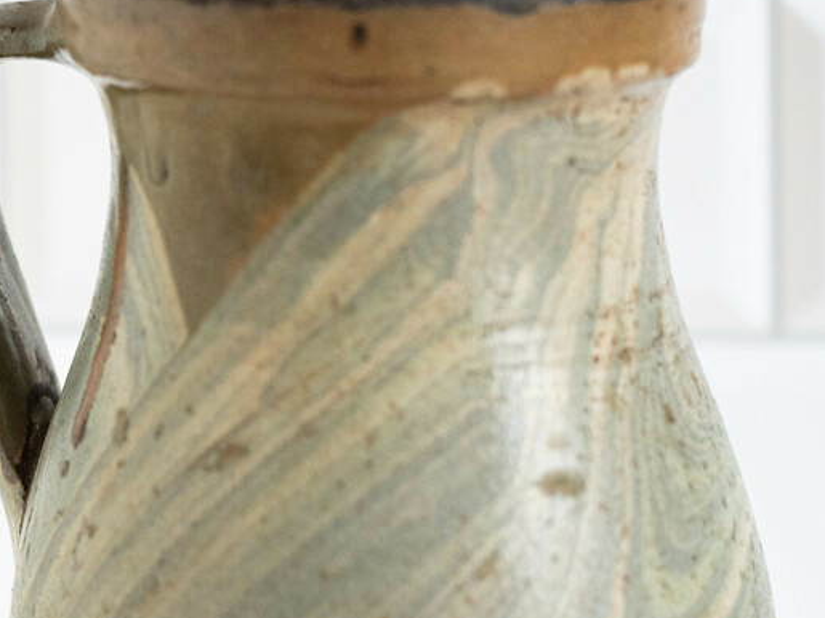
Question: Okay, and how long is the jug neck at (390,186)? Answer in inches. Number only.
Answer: 3.3

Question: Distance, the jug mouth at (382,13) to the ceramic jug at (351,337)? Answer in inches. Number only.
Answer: 2.0

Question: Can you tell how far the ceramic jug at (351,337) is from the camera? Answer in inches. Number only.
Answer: 15.4

